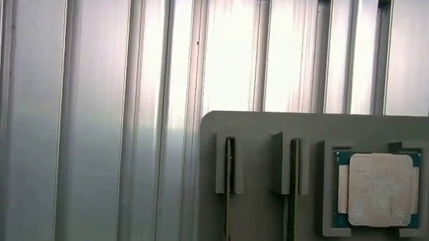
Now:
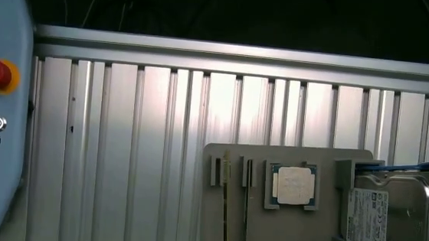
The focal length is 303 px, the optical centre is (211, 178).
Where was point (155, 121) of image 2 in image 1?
[106, 75]
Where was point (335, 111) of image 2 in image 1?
out of view
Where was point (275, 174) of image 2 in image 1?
[343, 169]
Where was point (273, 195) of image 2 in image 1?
[340, 209]
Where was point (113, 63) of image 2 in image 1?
out of view
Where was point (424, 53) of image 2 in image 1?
out of view
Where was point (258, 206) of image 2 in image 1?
[308, 232]
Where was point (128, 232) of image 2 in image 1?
out of view
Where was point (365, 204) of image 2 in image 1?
out of view
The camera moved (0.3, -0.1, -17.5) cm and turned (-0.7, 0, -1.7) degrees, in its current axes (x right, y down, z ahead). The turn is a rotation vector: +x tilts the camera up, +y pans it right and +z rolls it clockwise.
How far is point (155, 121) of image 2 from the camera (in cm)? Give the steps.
Same point in image 1: (106, 75)
Lens distortion: small
Without the rotation = (106, 75) rotated by (0.7, 0, 1.7) degrees = (109, 68)
Disparity in y = 68 − 121 = -53 px
Pixels from centre = 68 − 178 = -110 px
Depth = (focal length × move down − pixels from centre × move ahead) ÷ disparity = (303 × (-0.1) − (-110) × (-17.5)) ÷ (-53) = (-30.3 − 1925) ÷ (-53) = -1955.3 ÷ (-53) = 36.9 cm
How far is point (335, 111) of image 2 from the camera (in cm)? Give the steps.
Same point in image 1: out of view, so can't triangulate
Depth ≈ 37.3 cm
